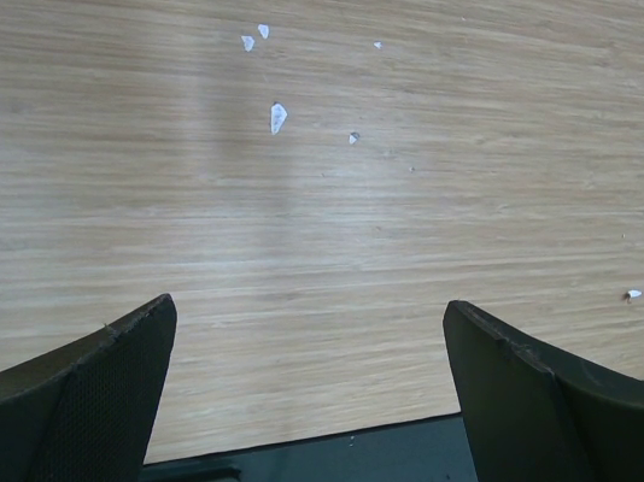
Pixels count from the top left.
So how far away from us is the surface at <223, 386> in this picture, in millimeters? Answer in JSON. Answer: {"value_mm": 305}
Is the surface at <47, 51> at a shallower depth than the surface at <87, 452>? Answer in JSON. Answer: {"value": false}
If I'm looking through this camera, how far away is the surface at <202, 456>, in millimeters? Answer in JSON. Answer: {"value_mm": 317}
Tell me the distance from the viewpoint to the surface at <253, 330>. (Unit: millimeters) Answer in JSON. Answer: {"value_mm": 299}
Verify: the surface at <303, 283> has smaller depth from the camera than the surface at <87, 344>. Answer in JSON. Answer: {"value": false}
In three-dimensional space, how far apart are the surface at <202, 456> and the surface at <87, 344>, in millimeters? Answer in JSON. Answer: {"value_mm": 248}
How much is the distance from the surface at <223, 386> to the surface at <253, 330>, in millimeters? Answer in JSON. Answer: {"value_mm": 43}
